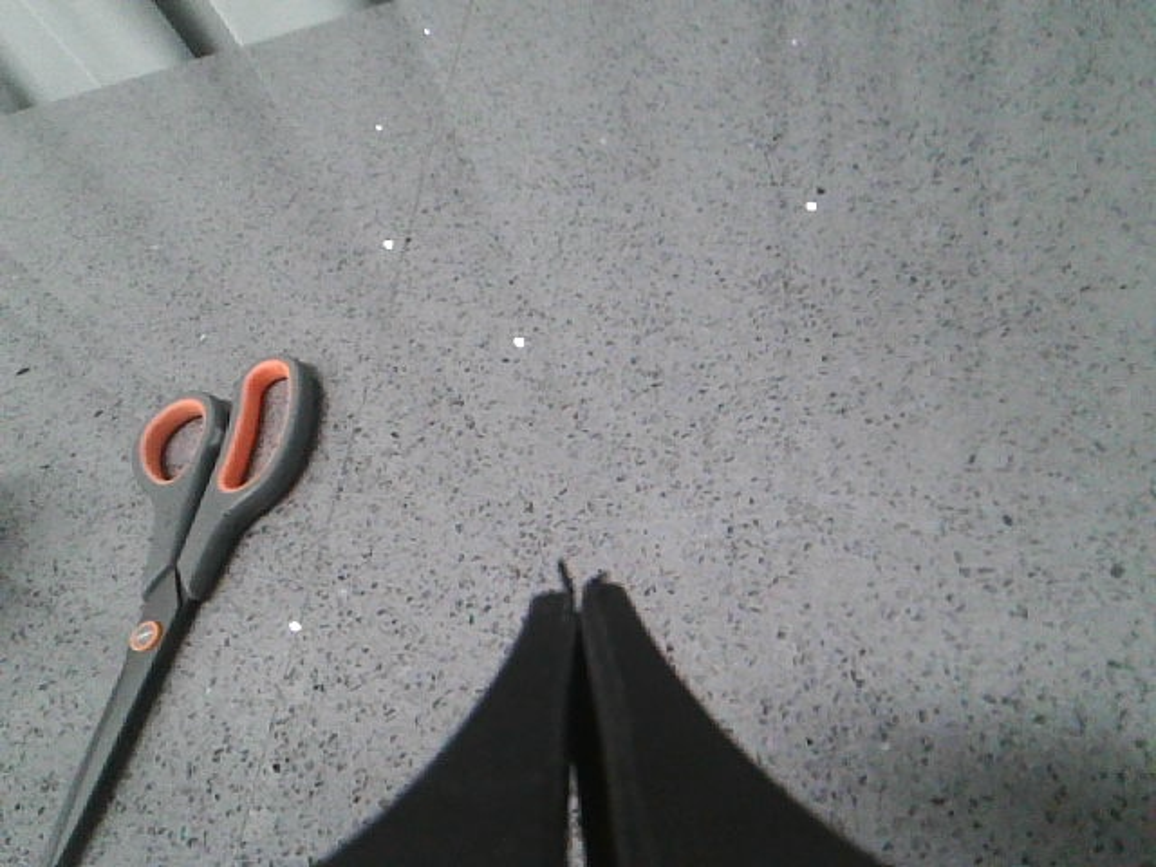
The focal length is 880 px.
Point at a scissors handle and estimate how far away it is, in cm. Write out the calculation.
Pixel: (239, 495)
Edge pixels: (218, 579), (294, 360)
Span in the image = √((294 - 218)² + (579 - 360)²) = 232 px
Real span ≈ 9.1 cm
Depth = focal length × real span / span in the image = 880 × 9.1 / 232 = 34.5 cm
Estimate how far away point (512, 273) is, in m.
0.37
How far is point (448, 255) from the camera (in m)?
0.39
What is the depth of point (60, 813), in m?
0.27
